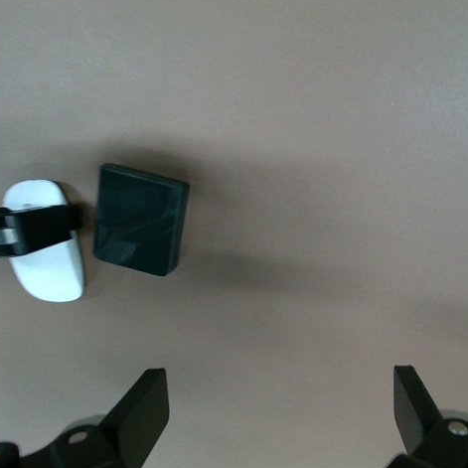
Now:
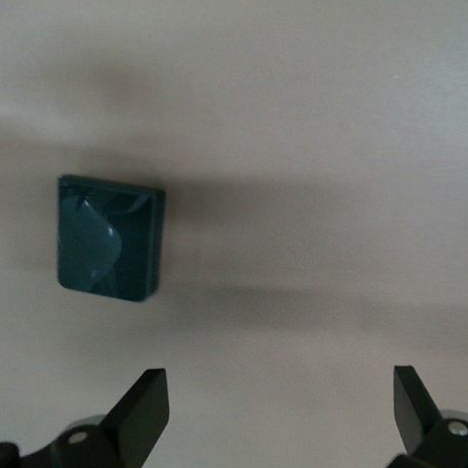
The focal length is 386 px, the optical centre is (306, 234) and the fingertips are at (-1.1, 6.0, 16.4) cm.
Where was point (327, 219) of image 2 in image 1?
[329, 205]
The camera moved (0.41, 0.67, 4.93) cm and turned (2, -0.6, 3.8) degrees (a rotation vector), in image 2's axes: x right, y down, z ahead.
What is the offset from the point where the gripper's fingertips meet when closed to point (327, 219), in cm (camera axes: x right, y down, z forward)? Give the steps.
In image 1: (329, 205)
Lens distortion: too large to triangulate
Depth ≈ 26.3 cm
Right of the camera = (x - centre x) * depth / focal length = (327 - 306) * 26.3 / 386 = 1.4 cm
Down from the camera = (y - centre y) * depth / focal length = (219 - 234) * 26.3 / 386 = -1.0 cm
From the fingertips = (right, down, depth) - fingertips = (1.4, -1.0, 26.3) - (-1.1, 6.0, 16.4) = (2.5, -7.0, 9.9) cm
If I closed now, would that point be between the fingertips? no
